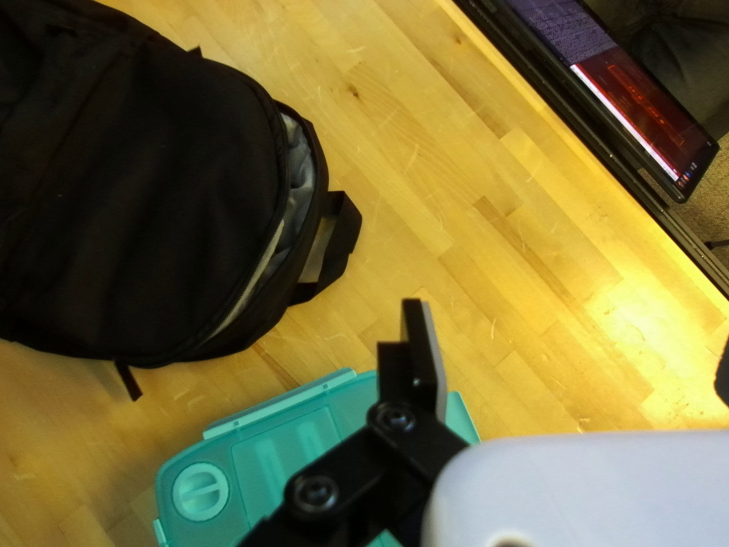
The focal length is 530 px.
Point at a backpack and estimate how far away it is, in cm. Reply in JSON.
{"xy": [104, 200], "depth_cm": 42.5}
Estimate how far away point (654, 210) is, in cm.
56.9
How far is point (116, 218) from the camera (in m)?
0.423
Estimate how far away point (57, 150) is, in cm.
43.0
